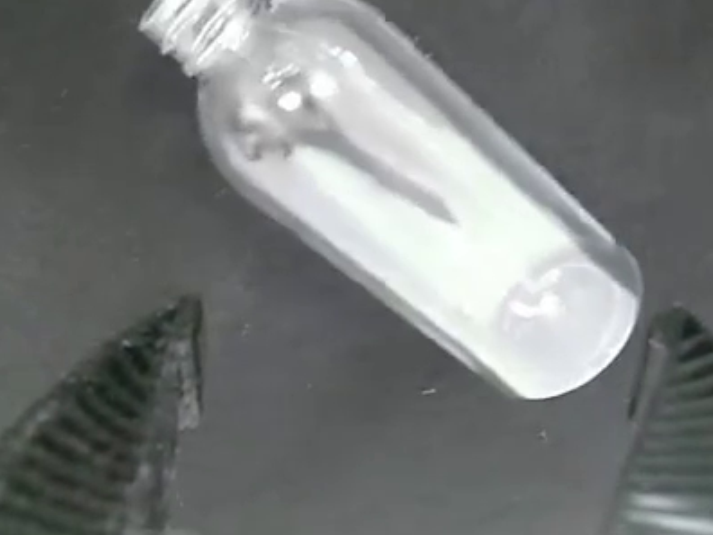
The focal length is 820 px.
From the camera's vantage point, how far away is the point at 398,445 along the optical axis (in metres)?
0.232

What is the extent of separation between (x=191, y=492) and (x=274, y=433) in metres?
0.031

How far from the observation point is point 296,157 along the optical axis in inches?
6.70

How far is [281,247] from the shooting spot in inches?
7.47

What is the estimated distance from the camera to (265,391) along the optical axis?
0.214 metres

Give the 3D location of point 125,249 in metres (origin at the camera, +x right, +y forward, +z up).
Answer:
(-0.052, 0.182, 0.004)

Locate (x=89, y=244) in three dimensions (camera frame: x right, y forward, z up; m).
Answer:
(-0.060, 0.180, 0.005)

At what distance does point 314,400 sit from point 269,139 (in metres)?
0.080

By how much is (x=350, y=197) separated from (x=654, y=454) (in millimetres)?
94

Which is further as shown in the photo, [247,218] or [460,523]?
[460,523]

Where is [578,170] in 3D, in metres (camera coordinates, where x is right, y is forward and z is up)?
(0.050, 0.190, 0.022)

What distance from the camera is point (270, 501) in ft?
0.779

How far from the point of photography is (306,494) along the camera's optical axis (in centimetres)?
23.8

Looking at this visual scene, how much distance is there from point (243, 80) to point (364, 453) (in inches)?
4.60

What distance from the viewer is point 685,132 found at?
0.620 feet

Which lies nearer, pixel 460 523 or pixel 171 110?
pixel 171 110

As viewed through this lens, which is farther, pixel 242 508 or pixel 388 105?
pixel 242 508

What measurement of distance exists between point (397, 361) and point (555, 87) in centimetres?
8.0

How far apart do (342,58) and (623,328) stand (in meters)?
0.106

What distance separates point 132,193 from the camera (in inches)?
6.88

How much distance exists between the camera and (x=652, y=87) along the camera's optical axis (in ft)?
0.593
